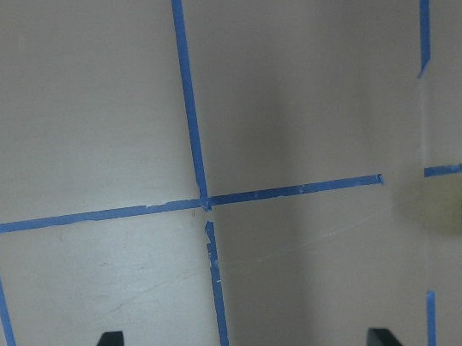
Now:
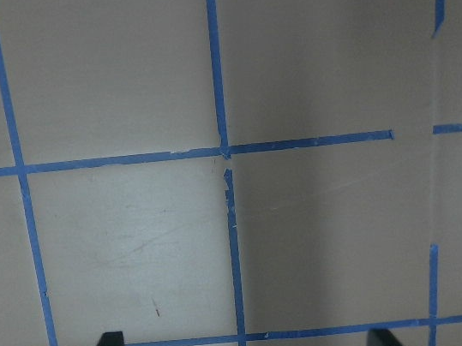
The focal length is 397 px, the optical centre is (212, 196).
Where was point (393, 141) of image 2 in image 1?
[382, 186]
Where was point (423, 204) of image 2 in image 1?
[417, 250]
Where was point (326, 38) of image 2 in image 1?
[307, 81]
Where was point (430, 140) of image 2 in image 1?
[422, 182]
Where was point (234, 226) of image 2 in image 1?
[218, 281]
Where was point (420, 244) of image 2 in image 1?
[416, 291]
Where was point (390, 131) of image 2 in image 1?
[379, 175]
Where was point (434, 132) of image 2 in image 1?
[425, 174]
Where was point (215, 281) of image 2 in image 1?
[200, 339]
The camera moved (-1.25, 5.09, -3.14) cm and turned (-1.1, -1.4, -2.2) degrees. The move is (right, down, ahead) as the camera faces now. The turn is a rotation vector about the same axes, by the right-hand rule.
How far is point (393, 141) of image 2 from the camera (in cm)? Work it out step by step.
Match in image 1: (382, 186)
Lens distortion: small
With the camera's turn undone = (382, 186) rotated by (1.1, 1.4, 2.2) degrees = (394, 185)
Parallax in y = 185 - 141 = 44 px
Pixels from centre = 185 - 196 = -11 px
Depth = (focal length · move down - pixels from centre · move ahead) / parallax = (397 · 5.09 - (-11) · (-3.14)) / 44 = (2020.73 - 34.54) / 44 = 1986.19 / 44 = 45.1 cm
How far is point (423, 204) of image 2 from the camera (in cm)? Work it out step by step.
Match in image 1: (417, 250)
Lens distortion: small
With the camera's turn undone = (417, 250) rotated by (1.1, 1.4, 2.2) degrees = (427, 251)
Parallax in y = 251 - 204 = 47 px
Pixels from centre = 251 - 196 = 55 px
Depth = (focal length · move down - pixels from centre · move ahead) / parallax = (397 · 5.09 - 55 · (-3.14)) / 47 = (2020.73 - (-172.7)) / 47 = 2193.43 / 47 = 46.7 cm
